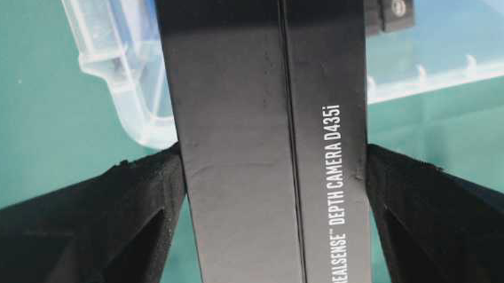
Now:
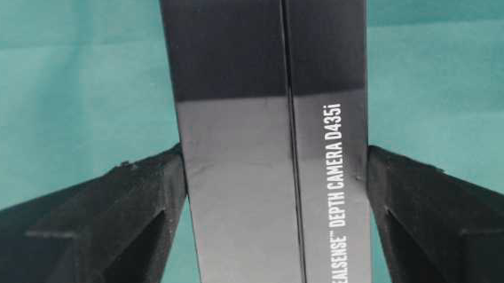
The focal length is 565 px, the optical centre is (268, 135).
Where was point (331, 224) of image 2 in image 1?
moved
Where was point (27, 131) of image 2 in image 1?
hidden
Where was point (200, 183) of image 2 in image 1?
moved
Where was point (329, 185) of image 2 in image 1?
moved
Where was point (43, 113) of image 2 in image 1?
hidden
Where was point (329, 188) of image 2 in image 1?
moved
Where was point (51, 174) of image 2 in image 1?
hidden
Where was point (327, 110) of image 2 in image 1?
moved
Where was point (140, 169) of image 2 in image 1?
on the gripper
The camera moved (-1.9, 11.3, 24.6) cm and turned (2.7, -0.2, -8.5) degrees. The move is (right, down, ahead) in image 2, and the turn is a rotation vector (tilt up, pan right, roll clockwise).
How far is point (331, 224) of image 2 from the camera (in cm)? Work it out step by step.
In image 1: it moved, so can't triangulate
Depth by eye ≈ 16.1 cm
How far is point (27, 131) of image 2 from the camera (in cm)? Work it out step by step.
In image 1: hidden, so can't triangulate
Depth by eye ≈ 30.0 cm
